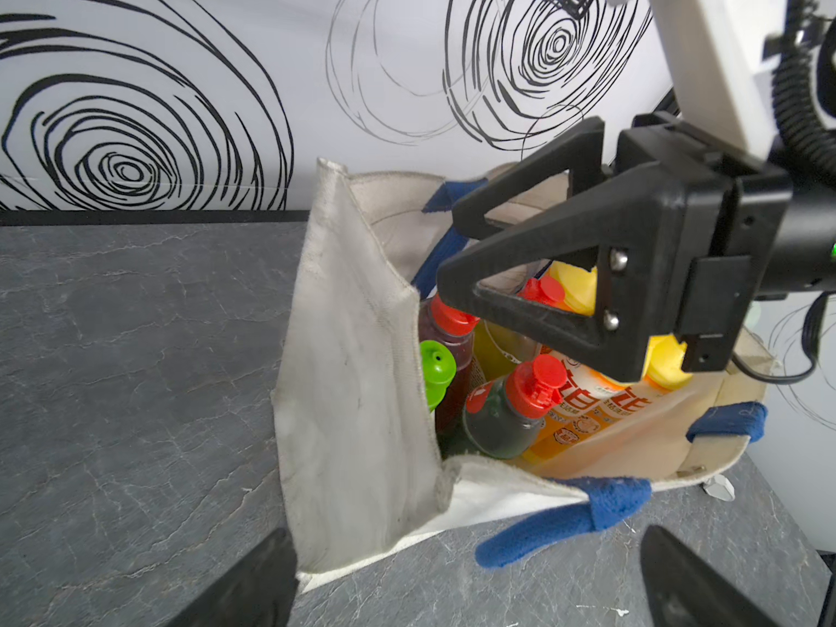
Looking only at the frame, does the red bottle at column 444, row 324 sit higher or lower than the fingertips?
Higher.
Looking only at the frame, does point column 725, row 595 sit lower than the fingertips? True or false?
True.
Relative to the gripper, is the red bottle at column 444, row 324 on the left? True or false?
True.
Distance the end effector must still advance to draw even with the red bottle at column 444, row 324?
129 millimetres.
